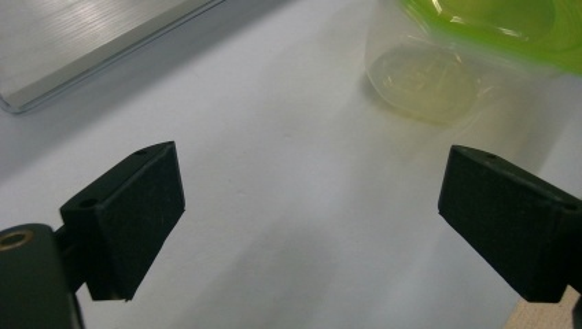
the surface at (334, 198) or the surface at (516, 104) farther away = The surface at (516, 104)
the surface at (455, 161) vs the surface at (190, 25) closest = The surface at (455, 161)
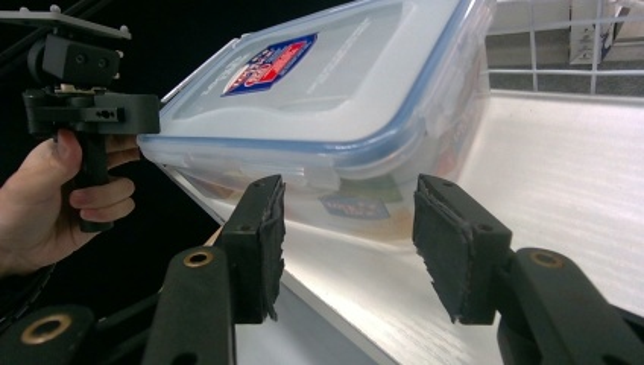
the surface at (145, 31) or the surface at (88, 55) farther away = The surface at (145, 31)
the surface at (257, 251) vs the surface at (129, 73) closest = The surface at (257, 251)
